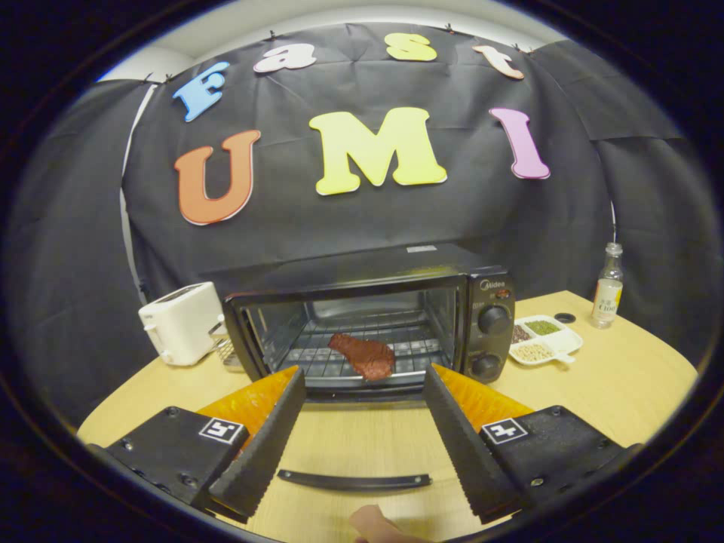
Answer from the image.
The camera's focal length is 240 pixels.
Question: Tell which is farther away: the surface at (496, 319) or the surface at (173, 249).
Answer: surface at (173, 249)

Question: Tell which is farther away: the surface at (274, 172) or the surface at (554, 312).
Answer: surface at (274, 172)

Question: Tell which is farther away: the surface at (262, 298) or the surface at (306, 246).
Answer: surface at (306, 246)

